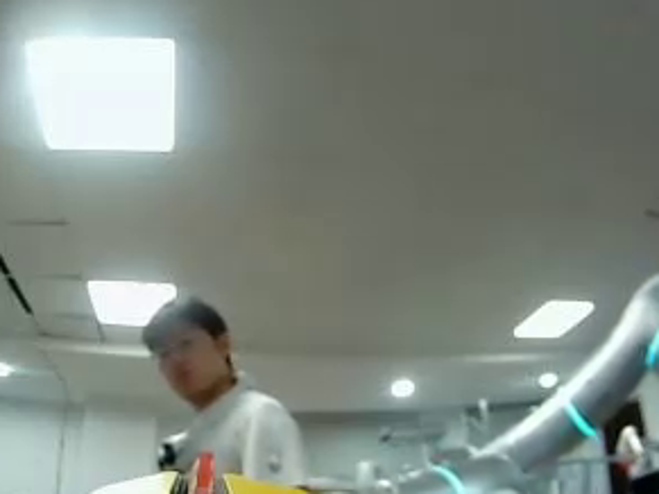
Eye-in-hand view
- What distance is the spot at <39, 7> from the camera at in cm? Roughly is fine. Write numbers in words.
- one hundred thirty-four centimetres
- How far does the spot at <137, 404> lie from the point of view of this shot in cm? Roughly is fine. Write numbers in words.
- four hundred forty-nine centimetres
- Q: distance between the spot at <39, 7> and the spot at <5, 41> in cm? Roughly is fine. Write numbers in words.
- twenty-two centimetres
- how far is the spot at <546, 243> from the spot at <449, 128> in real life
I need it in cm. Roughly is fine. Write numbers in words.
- one hundred forty centimetres
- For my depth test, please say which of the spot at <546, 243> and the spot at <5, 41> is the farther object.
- the spot at <546, 243>
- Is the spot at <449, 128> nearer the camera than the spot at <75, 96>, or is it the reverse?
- the spot at <75, 96>
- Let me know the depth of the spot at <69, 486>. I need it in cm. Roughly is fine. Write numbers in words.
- three hundred eighty-five centimetres
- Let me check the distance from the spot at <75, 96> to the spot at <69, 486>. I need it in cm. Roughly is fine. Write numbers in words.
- four hundred six centimetres
